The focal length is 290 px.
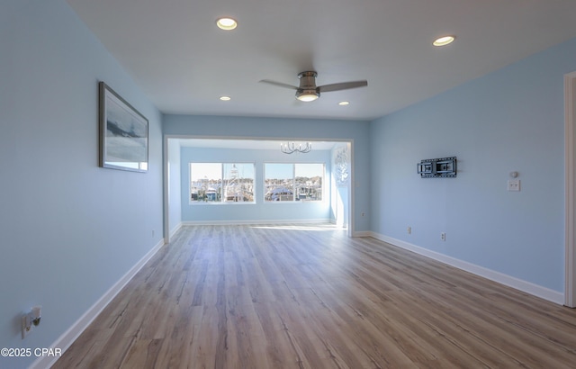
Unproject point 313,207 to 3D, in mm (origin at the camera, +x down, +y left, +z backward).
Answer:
(718, -802, -9211)

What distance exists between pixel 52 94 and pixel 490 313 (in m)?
3.88

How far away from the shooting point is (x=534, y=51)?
9.94ft

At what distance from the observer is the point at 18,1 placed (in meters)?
1.62

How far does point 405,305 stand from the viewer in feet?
9.34

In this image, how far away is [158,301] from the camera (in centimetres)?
297

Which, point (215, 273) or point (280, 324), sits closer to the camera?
point (280, 324)

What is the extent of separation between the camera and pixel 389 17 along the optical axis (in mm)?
2381

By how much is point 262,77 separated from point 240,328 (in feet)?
9.25

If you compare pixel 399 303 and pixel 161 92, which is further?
pixel 161 92

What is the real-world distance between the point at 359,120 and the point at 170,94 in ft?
12.7

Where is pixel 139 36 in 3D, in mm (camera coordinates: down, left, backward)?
(-1335, 1343, -2656)

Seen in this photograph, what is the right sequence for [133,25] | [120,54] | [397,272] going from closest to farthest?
[133,25] < [120,54] < [397,272]

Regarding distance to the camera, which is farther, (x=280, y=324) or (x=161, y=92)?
(x=161, y=92)

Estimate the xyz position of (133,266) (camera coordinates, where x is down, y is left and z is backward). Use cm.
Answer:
(105, 197, -376)

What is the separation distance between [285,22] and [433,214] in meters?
3.64

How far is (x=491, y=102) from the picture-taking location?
360 centimetres

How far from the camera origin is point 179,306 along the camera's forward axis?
284 centimetres

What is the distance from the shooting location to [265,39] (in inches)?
107

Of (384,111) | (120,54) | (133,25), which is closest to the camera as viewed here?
(133,25)

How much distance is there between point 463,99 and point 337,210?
16.9 ft

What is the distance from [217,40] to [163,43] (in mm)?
527

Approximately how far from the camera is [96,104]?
2.65 meters
